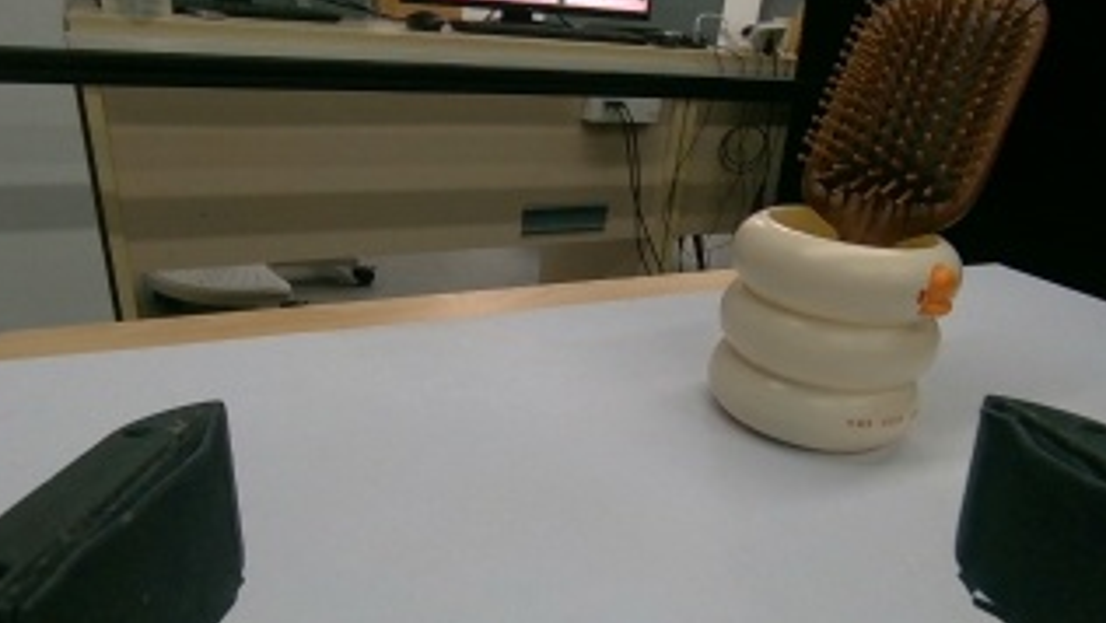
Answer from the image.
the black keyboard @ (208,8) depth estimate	1400mm
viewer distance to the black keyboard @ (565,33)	1667mm
